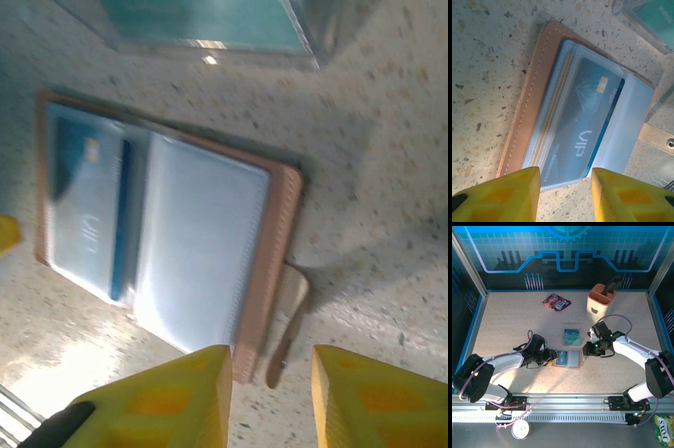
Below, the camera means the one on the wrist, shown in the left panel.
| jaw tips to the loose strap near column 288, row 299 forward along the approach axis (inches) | 2.3 |
